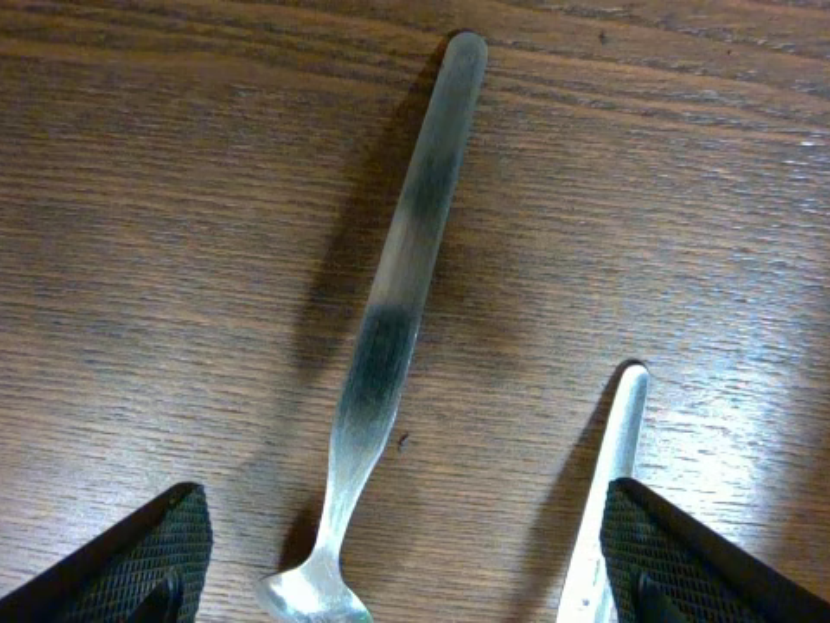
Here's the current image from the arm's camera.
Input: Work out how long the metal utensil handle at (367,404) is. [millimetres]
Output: about 98 millimetres
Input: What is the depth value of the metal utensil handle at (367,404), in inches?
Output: about 4.1 inches
